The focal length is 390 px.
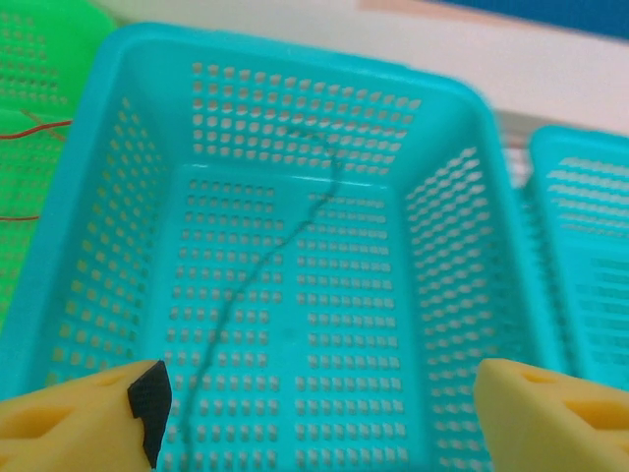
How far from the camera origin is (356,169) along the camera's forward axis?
0.334 m

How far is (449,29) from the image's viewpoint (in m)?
0.300

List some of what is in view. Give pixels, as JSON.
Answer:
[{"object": "dark cable", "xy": [259, 263]}]

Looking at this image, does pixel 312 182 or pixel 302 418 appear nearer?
pixel 302 418

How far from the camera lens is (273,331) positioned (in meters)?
0.276

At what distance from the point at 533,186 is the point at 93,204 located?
0.274 metres

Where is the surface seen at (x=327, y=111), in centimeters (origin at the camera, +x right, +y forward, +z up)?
(1.0, 28.8, 9.2)

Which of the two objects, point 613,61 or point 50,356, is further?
point 613,61

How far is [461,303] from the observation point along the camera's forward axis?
0.861ft

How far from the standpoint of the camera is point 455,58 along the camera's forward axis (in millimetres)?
325

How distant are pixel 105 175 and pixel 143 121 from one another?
6.3 cm

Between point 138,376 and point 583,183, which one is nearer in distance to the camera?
point 138,376

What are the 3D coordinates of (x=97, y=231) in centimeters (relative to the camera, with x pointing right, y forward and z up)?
(-11.3, 20.0, 0.2)

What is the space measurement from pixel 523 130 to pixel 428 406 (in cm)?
30.0

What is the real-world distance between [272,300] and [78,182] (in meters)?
0.150

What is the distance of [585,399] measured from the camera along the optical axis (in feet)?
0.232

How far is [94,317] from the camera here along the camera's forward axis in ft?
0.644

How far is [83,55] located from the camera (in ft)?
0.888
